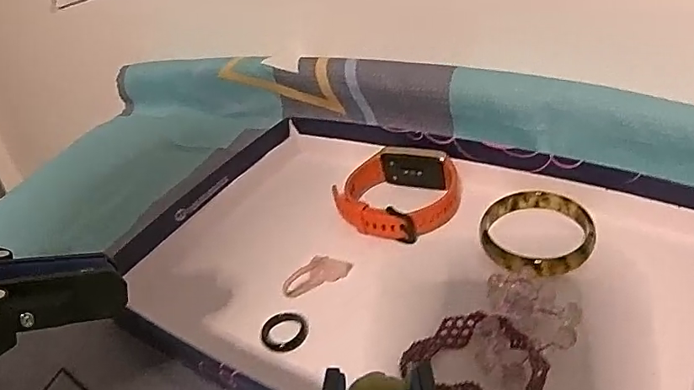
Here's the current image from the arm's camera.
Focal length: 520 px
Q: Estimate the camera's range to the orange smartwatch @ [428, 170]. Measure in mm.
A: 302
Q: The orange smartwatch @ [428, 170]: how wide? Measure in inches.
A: 3
